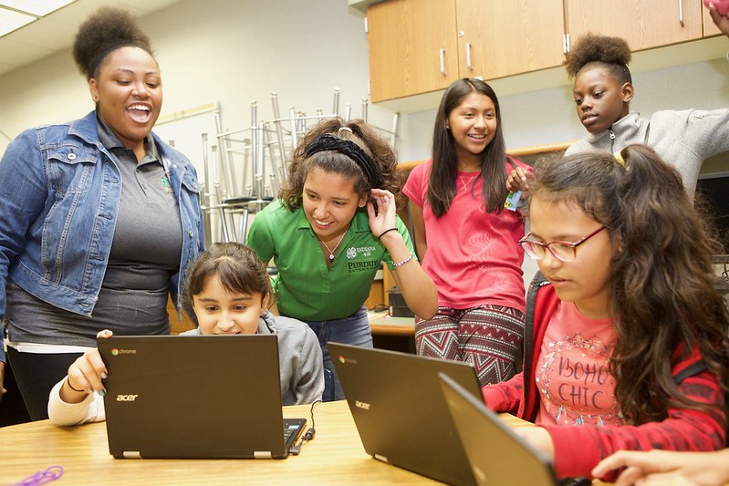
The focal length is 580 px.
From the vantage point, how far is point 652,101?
2697mm

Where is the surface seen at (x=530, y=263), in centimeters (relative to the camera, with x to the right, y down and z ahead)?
(85, 11, 297)

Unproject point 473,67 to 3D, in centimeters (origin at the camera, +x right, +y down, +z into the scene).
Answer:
(52, -83, 276)

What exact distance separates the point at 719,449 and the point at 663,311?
0.22 metres

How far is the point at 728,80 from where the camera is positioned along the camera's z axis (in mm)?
2523

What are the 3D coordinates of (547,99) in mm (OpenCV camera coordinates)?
(944, -738, 2996)

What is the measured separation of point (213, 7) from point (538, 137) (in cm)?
282

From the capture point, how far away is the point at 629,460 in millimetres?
752

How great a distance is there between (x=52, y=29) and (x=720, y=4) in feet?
16.5

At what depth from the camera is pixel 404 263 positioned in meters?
1.64

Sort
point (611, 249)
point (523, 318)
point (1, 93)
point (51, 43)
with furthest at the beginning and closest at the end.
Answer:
point (1, 93) > point (51, 43) > point (523, 318) > point (611, 249)

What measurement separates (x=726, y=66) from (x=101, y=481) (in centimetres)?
279

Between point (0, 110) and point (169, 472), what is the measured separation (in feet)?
22.1

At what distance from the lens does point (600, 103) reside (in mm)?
2008

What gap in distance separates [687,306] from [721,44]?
6.21ft

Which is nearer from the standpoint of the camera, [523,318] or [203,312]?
[203,312]

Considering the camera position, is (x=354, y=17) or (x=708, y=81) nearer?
(x=708, y=81)

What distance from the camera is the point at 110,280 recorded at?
5.37ft

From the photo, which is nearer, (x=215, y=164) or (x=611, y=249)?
(x=611, y=249)

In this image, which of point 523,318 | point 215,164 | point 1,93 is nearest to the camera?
point 523,318

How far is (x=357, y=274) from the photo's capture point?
1.80 m

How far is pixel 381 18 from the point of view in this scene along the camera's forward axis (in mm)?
3068

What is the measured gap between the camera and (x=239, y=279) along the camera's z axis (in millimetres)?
1431
